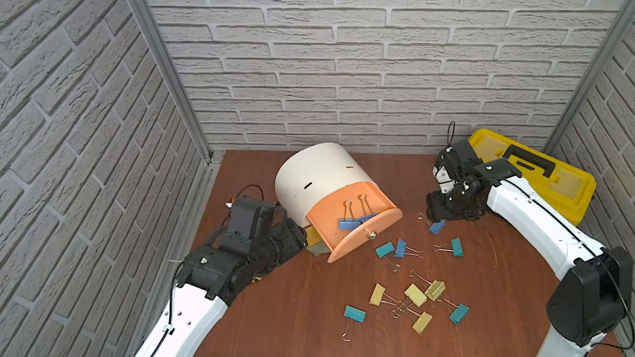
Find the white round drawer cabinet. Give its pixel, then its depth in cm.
(315, 170), 90.3 cm
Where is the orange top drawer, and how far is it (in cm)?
(325, 218), 84.3 cm
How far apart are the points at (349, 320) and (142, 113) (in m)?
0.74
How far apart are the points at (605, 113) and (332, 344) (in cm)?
94.6
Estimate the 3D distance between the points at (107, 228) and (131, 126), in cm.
24.9
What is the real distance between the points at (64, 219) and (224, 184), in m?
0.51
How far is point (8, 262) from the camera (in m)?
0.56
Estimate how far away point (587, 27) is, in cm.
92.3
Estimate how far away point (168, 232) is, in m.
1.04
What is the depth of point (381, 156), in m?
1.24
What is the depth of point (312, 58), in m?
1.00
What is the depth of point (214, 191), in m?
1.14
